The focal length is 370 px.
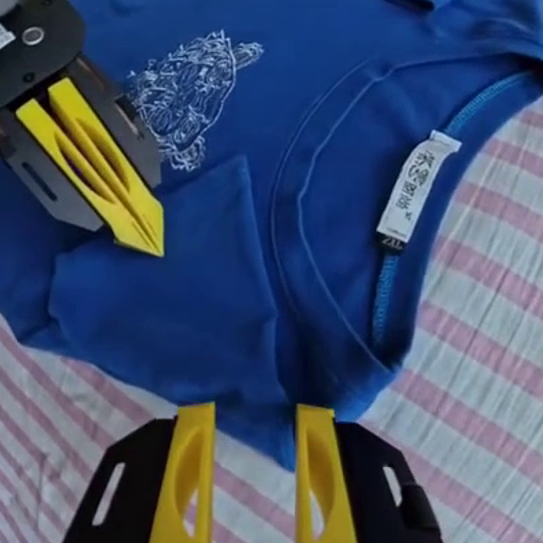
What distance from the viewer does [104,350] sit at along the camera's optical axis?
0.959 feet

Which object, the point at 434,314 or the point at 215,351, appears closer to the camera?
the point at 434,314

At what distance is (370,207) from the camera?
238 millimetres

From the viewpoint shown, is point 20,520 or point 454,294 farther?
point 20,520

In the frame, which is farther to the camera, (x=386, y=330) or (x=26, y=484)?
(x=26, y=484)

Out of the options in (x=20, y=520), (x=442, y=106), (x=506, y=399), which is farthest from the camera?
(x=20, y=520)

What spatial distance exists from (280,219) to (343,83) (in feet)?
0.387

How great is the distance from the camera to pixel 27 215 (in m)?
0.397

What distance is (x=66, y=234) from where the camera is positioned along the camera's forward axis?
35.1cm

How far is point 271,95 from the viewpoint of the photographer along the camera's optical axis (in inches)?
11.48

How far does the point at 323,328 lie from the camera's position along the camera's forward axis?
0.714 feet

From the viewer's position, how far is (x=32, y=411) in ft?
1.066

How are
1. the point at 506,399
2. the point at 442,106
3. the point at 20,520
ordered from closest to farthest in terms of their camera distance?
1. the point at 506,399
2. the point at 442,106
3. the point at 20,520

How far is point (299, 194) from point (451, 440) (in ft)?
0.589

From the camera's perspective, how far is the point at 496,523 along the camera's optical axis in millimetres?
156

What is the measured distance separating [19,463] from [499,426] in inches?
18.01

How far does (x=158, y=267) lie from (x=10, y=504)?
34.4cm

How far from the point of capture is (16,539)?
0.964 feet

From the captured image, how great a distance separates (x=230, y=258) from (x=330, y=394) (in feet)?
0.389

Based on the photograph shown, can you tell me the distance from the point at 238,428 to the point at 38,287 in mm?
272

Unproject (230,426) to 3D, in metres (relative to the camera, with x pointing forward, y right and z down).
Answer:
(0.232, -0.028, 0.101)

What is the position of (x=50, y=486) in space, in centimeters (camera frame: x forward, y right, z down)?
(28.9, -22.8, 19.8)

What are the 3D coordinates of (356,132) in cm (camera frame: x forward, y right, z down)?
(25.6, 5.7, -9.7)
